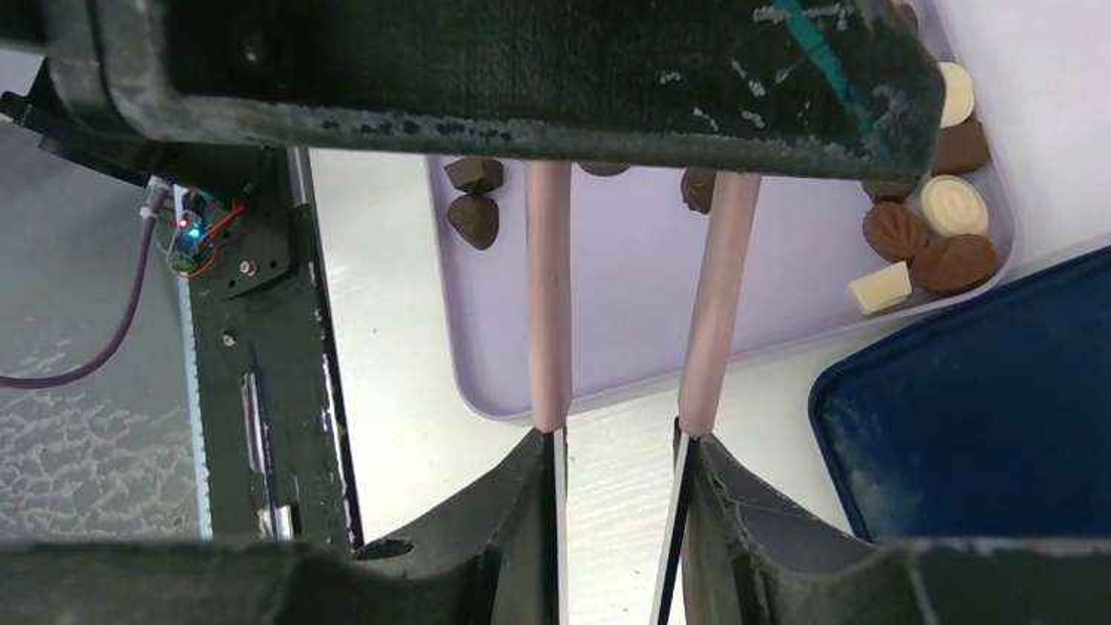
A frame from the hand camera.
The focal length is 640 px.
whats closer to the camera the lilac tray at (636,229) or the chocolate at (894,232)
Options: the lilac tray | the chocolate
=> the chocolate
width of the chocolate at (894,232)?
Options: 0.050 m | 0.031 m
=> 0.031 m
